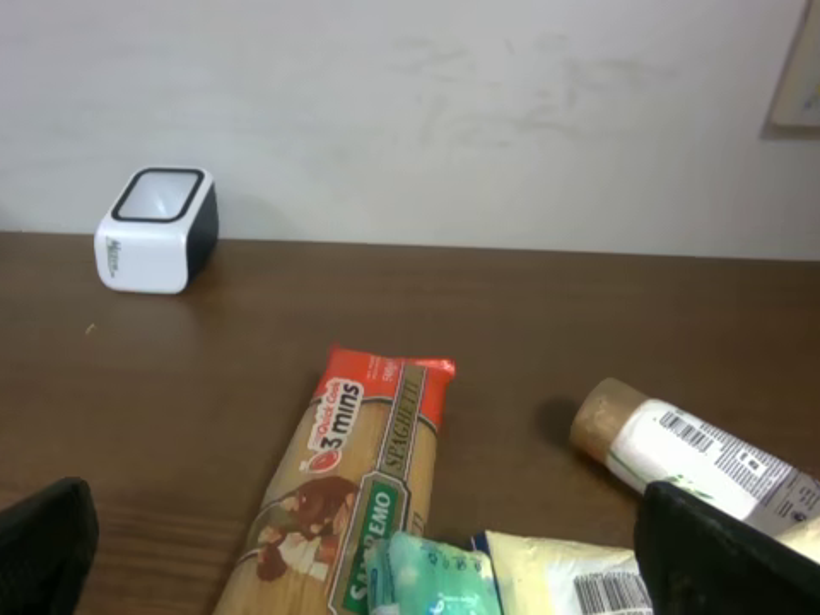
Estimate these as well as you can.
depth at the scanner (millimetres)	505
